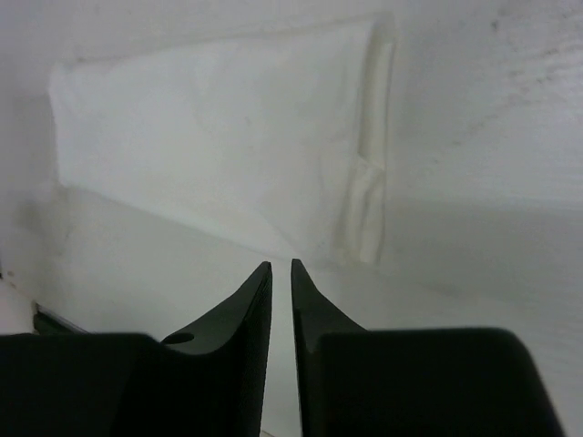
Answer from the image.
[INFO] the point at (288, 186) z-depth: 0.220 m.
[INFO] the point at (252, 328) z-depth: 0.085 m.
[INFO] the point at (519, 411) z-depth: 0.029 m.
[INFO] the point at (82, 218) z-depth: 0.391 m.
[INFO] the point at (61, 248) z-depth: 0.438 m.
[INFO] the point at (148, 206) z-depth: 0.312 m.
